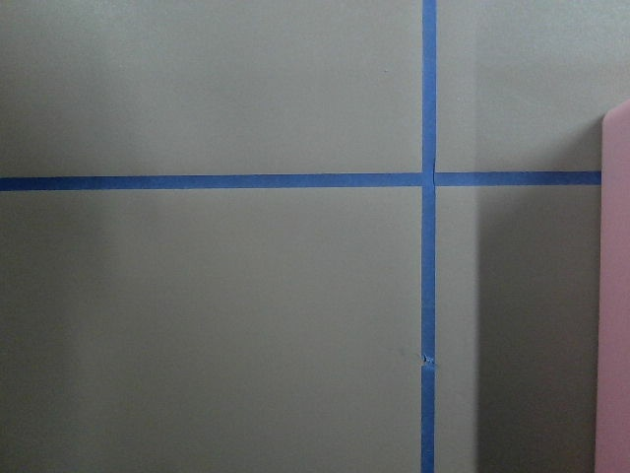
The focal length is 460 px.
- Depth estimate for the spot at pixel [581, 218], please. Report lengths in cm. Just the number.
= 33
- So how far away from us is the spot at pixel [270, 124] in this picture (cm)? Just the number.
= 34
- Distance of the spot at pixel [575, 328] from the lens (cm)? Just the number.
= 33
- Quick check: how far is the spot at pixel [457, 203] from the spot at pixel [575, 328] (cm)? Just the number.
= 13
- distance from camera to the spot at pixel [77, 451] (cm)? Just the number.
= 36
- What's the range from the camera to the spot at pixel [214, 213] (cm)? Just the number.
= 34
